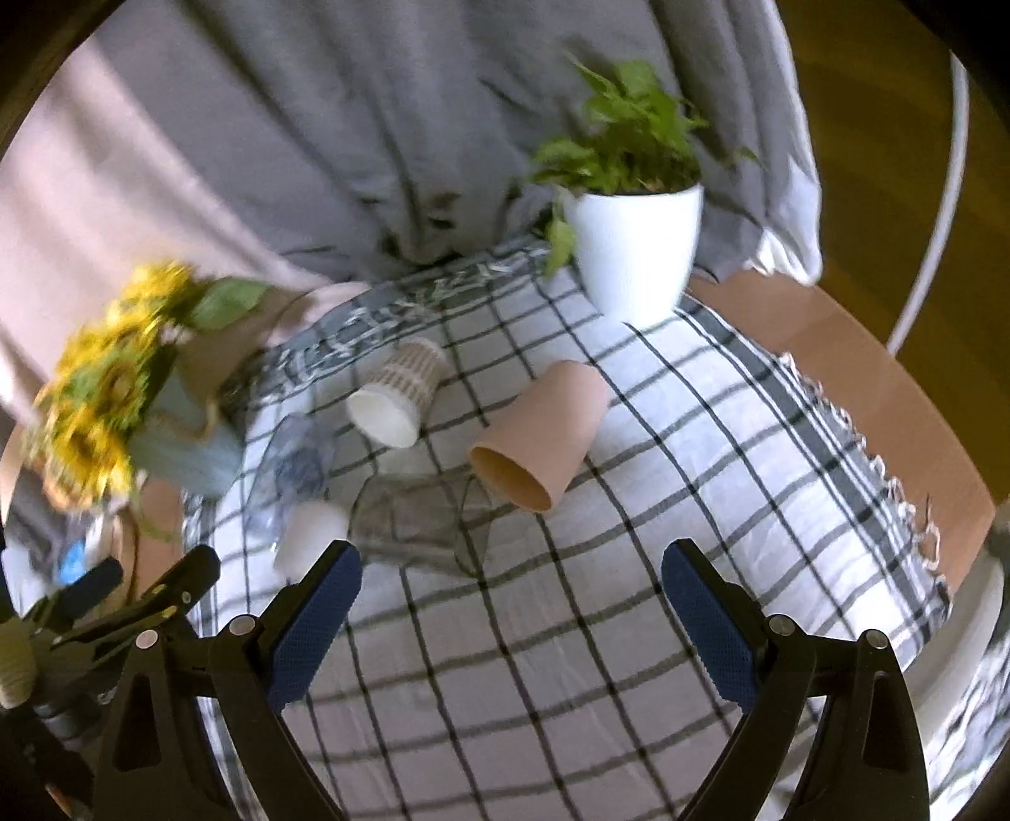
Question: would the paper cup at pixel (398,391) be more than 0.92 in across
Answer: Yes

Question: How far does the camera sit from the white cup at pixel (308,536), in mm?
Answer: Approximately 256 mm

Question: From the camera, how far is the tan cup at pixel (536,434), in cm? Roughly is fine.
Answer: Approximately 26 cm

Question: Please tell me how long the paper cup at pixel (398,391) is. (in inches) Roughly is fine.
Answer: Approximately 4 in

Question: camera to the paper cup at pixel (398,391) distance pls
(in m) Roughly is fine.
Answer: Approximately 0.32 m

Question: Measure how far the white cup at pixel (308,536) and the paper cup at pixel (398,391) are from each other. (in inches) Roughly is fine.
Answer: Approximately 6 in

